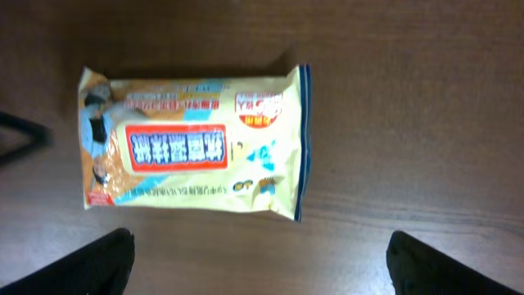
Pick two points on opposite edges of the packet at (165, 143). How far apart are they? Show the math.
Real span ≈ 20.5 cm
Endpoints: (80, 143), (309, 143)
Span in the image = 309 - 80 = 229 px
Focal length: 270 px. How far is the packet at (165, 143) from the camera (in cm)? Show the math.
Depth = focal length * real span / span in the image = 270 * 20.5 / 229 = 24.2 cm
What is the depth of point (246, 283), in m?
0.28
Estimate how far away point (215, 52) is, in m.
0.25
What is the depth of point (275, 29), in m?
0.24
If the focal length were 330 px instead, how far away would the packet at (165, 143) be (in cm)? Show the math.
Depth = focal length * real span / span in the image = 330 * 20.5 / 229 = 29.5 cm
